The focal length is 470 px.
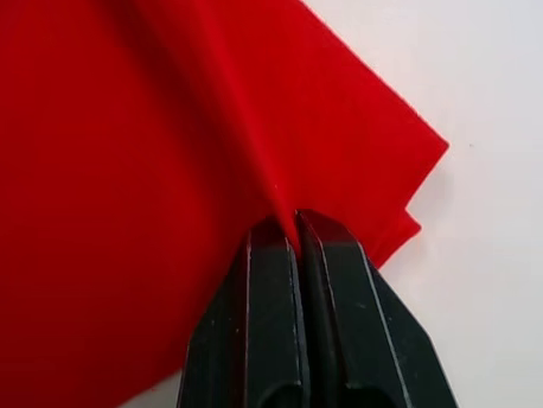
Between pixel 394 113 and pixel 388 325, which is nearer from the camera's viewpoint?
pixel 388 325

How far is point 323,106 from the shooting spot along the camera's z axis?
11.0 cm

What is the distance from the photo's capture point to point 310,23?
0.12 m

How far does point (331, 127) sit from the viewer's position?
10.8 centimetres

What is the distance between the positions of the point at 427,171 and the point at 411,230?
0.01m

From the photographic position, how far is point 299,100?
0.11m

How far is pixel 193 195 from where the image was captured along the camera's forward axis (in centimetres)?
10.0

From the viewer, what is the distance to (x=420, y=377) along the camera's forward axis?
59 millimetres

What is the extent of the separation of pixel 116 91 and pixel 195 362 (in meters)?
0.07

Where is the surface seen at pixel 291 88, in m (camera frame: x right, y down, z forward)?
(0.005, -0.028, 0.110)

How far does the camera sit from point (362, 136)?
109 millimetres

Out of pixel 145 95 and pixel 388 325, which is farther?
pixel 145 95

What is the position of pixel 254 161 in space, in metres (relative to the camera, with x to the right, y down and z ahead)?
(-0.004, -0.009, 0.096)

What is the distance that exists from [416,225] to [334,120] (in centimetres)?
3.2

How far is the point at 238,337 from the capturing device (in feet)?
0.20

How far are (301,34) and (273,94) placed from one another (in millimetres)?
22

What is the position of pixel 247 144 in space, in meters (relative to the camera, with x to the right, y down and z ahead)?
(-0.005, -0.013, 0.099)

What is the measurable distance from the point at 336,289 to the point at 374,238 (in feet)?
0.12

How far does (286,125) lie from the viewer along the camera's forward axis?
105 millimetres

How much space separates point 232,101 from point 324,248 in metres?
0.04

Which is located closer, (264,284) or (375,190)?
(264,284)
